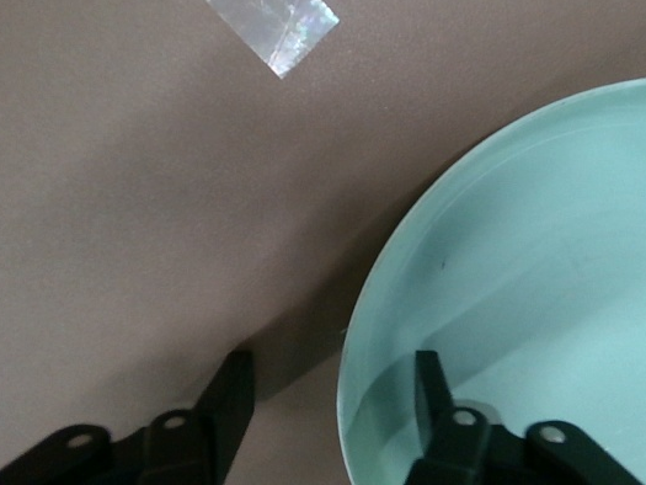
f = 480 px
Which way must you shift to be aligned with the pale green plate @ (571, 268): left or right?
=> Right.
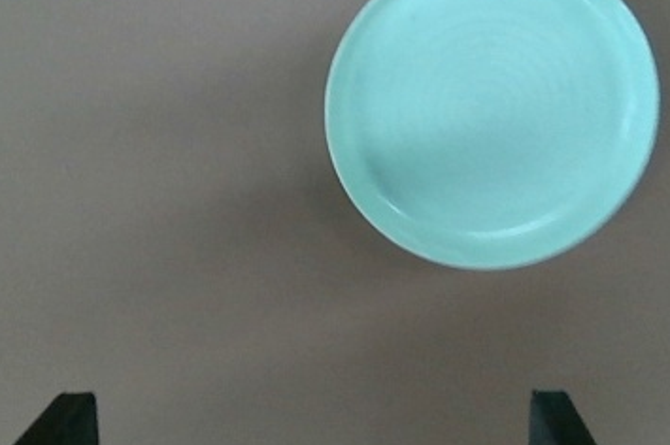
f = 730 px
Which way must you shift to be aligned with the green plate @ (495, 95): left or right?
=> Right.
